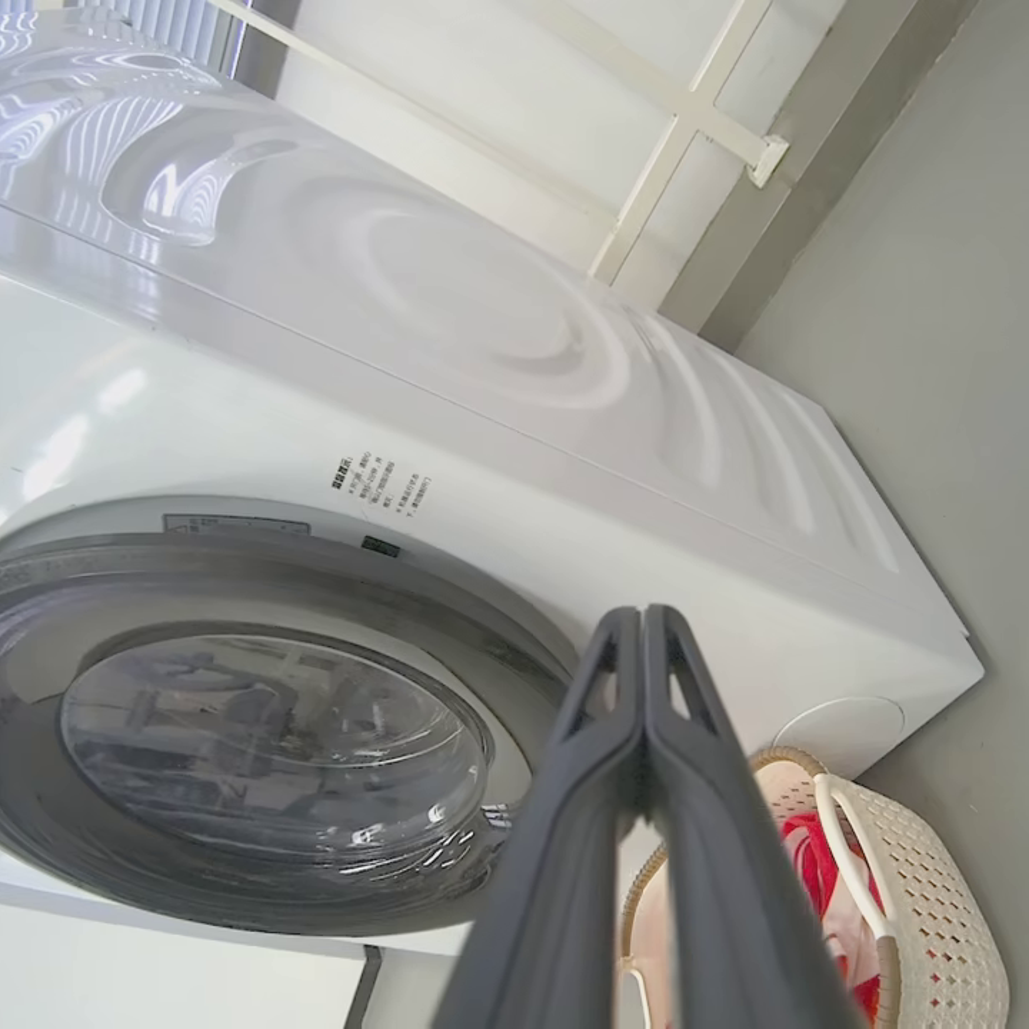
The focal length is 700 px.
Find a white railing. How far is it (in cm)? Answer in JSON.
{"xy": [686, 102], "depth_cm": 112.8}
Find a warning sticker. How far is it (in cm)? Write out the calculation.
Location: (375, 480)
Edges: (338, 463), (423, 501)
Size in pixels = √((423 − 338)² + (501 − 463)²) = 93 px
Actual size ≈ 4.9 cm
Distance = focal length × actual size ÷ size in pixels = 700 × 4.9 ÷ 93 = 36.9 cm
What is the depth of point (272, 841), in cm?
61.8
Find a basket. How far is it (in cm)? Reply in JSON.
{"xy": [941, 959], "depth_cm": 42.6}
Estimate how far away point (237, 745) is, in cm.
54.8
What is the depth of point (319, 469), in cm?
38.2
